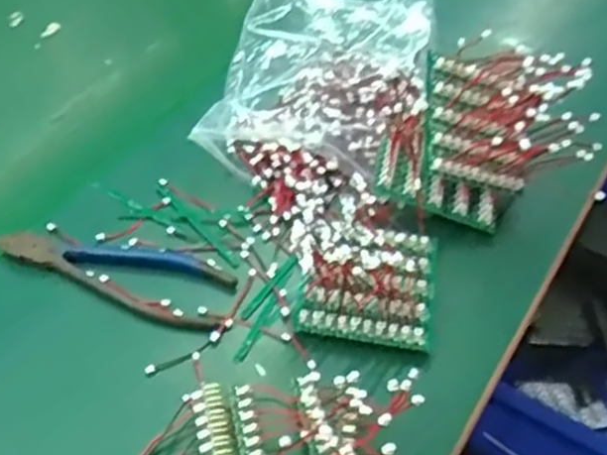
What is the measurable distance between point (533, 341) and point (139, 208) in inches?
21.59

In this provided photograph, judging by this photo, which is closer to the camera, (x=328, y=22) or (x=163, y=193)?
(x=163, y=193)

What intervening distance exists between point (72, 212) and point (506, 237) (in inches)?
11.43

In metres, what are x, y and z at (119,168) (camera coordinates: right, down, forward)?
(-0.127, -0.041, 0.525)

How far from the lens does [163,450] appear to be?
0.390 m

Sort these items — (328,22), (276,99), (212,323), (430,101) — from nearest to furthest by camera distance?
1. (212,323)
2. (430,101)
3. (276,99)
4. (328,22)

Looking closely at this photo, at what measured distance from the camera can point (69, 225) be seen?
49.5 centimetres

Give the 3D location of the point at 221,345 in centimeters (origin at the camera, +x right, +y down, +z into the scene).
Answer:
(-4.7, 6.8, 43.9)

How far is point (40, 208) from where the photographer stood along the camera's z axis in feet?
1.650

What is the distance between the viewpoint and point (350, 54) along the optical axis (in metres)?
0.603

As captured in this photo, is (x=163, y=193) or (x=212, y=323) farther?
(x=163, y=193)

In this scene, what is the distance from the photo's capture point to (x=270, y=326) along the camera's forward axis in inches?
17.67

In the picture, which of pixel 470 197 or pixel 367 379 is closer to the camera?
pixel 367 379

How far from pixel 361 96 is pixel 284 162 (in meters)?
0.097

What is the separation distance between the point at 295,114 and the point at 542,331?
0.480 metres

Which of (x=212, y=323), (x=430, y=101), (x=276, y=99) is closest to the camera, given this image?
(x=212, y=323)

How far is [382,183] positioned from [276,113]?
0.334 ft

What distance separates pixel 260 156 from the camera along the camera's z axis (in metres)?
0.525

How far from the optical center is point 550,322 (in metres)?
0.867

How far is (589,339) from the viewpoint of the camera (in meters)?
0.867

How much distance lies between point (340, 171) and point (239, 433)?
193 millimetres

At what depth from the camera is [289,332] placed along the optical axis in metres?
0.444

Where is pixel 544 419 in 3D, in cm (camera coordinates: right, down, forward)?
(22.0, 17.6, 68.6)
